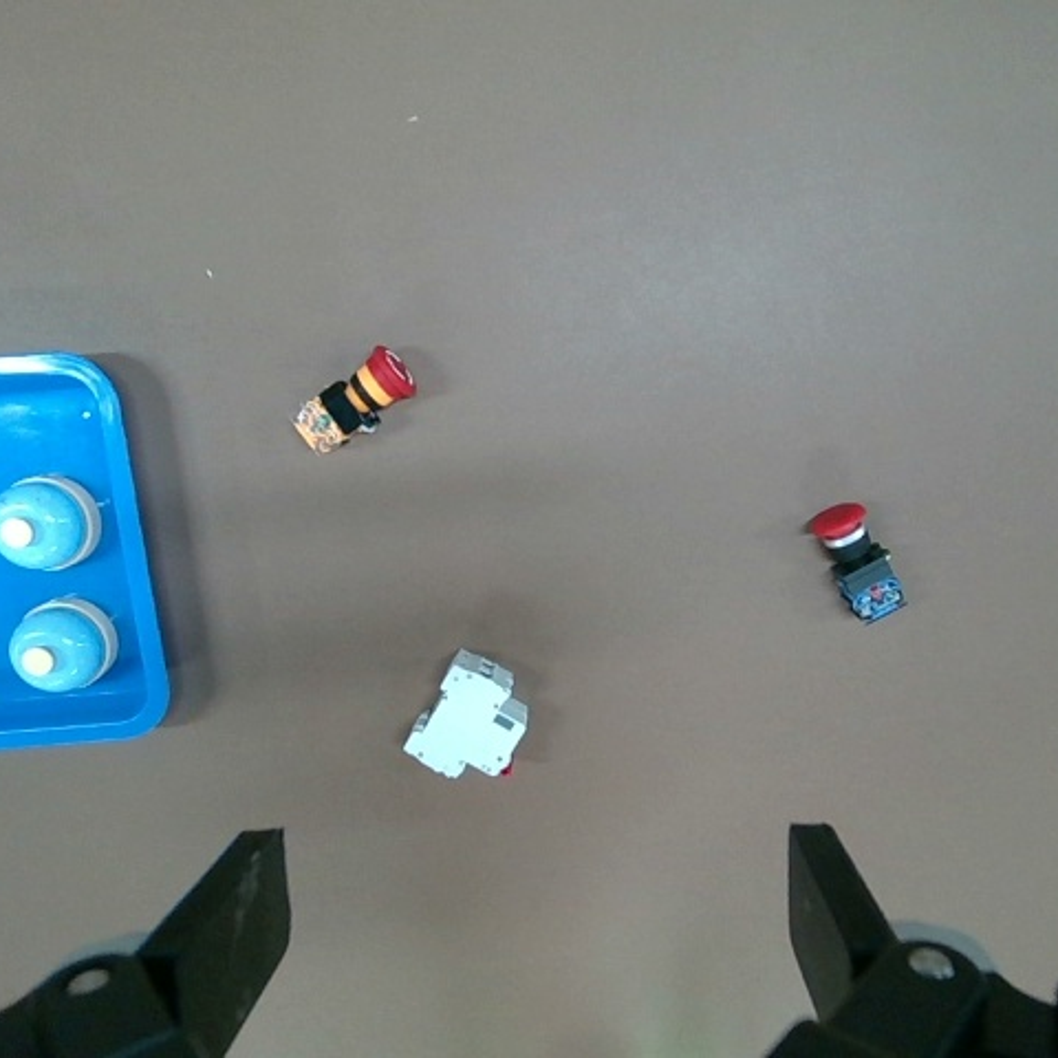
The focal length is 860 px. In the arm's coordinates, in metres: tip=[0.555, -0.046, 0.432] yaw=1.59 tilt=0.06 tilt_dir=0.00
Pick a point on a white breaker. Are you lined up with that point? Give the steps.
White breaker: at (472, 726)
Going straight down, the gripper lands at: (572, 508)
Gap right in the image ≈ -0.070 m
Gap up in the image ≈ -0.146 m
Image right, in the arm's axes = (cos(yaw), sin(yaw)) = (cos(1.59), sin(1.59)) = (-0.019, 1.000)
Image up, in the arm's axes = (-sin(yaw), cos(yaw)) = (-1.000, -0.019)
Move = gap right × image right + gap up × image up = -0.070 × (-0.019, 1.000) + (-0.146) × (-1.000, -0.019) = (0.147, -0.067) m
New position = tip + move = (0.555, -0.046) + (0.147, -0.067) = (0.702, -0.113) m
Length of the move = √(0.147² + (-0.067)²) = 0.162 m
Lined up (within 0.02 m)? 0.162 ≥ 0.02, so no
